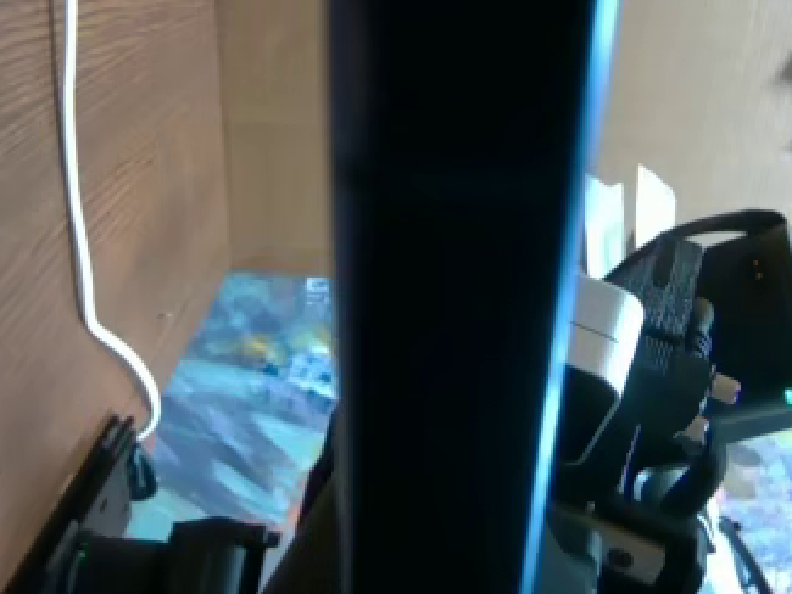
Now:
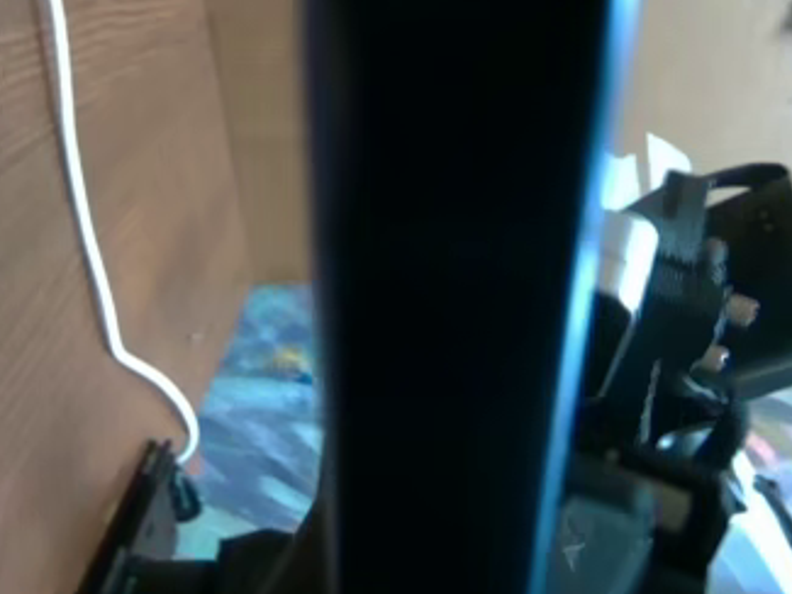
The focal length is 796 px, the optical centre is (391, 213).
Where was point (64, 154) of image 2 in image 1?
[61, 118]
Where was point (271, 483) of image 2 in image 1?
[224, 470]
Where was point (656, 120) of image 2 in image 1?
[648, 152]
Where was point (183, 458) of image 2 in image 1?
[143, 436]
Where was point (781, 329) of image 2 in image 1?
[765, 376]
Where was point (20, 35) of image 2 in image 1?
out of view
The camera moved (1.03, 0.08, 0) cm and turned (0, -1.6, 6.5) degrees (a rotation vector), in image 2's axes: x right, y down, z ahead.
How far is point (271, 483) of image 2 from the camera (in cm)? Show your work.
In image 1: (224, 470)
Lens distortion: small
With the camera's turn undone = (224, 470) rotated by (0, 1.6, -6.5) degrees = (277, 485)
Parallax in x = 277 - 271 = 6 px, too small to triangulate
Depth by eye ~ 120.9 cm
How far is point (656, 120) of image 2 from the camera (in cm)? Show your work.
In image 1: (648, 152)
Lens distortion: small
With the camera's turn undone = (648, 152) rotated by (0, 1.6, -6.5) degrees = (664, 121)
Parallax in x = 664 - 656 = 8 px, too small to triangulate
Depth by eye ~ 98.3 cm
